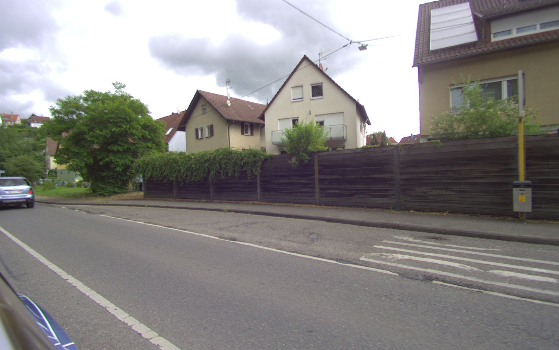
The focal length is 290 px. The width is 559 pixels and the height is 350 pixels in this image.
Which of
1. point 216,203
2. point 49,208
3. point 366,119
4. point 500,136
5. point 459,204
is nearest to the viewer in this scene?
point 500,136

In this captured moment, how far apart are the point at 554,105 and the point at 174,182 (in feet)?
60.7

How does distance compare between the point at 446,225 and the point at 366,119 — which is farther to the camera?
the point at 366,119

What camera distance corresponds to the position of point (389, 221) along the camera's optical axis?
24.8 ft

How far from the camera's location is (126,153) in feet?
61.9

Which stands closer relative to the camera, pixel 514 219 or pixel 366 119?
pixel 514 219

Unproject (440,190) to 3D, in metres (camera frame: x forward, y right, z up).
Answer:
(8.41, 4.79, -0.45)

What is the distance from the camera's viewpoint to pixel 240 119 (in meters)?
29.5

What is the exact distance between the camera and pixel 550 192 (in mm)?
6901

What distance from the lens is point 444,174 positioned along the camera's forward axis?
8.35 m

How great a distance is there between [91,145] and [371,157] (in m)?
16.6

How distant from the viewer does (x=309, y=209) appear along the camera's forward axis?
409 inches

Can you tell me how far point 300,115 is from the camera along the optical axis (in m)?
25.3

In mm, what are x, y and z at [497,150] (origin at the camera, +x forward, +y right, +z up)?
(7494, 5726, 588)

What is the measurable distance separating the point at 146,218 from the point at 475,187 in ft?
35.2

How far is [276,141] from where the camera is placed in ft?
81.1

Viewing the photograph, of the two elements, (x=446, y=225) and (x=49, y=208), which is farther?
(x=49, y=208)

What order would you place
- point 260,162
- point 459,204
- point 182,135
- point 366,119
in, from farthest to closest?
point 182,135, point 366,119, point 260,162, point 459,204

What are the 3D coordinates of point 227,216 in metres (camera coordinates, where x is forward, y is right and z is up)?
(10.42, -1.70, -1.48)

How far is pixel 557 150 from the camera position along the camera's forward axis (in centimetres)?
680

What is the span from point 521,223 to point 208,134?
1106 inches

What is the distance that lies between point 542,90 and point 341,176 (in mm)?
10503

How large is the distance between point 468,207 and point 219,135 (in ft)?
79.7
